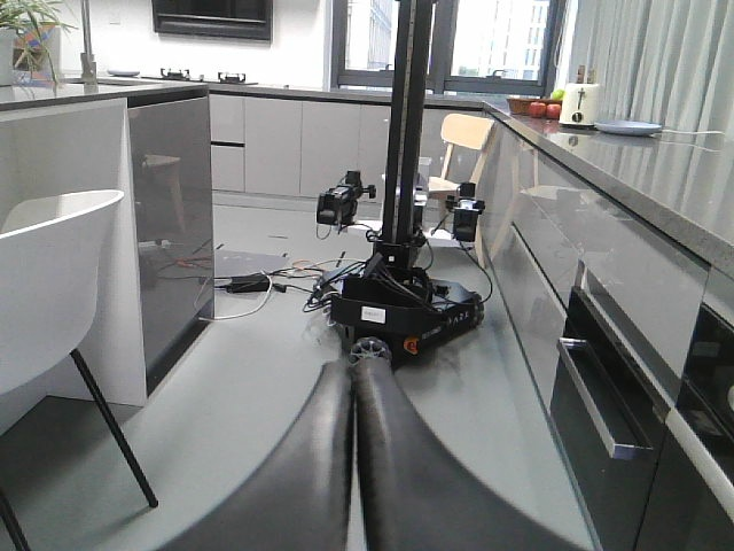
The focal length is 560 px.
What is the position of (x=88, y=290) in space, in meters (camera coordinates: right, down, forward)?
(-0.505, 0.079, 1.091)

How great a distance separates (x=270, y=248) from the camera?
3311 mm

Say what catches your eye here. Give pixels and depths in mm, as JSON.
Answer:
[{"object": "grey floor", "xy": [231, 402], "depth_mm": 1776}]

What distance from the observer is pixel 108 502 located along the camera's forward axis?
4.459ft

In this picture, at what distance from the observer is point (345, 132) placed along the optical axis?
13.388ft

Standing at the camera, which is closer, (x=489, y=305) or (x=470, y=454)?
(x=470, y=454)

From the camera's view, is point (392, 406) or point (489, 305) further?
point (489, 305)

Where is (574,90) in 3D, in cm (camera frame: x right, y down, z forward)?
(82.6, -59.7, 213.7)

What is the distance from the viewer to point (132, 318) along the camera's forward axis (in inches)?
65.35

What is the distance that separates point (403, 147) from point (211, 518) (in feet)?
6.697

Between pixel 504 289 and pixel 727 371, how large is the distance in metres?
1.817

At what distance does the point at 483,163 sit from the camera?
3.079 m

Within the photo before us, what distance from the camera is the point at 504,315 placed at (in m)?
2.516

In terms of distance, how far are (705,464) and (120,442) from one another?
1141mm

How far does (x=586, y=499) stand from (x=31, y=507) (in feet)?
4.195

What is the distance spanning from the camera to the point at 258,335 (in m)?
2.211

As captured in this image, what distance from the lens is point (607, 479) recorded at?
1.159m

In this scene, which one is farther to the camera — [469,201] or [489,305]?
[489,305]
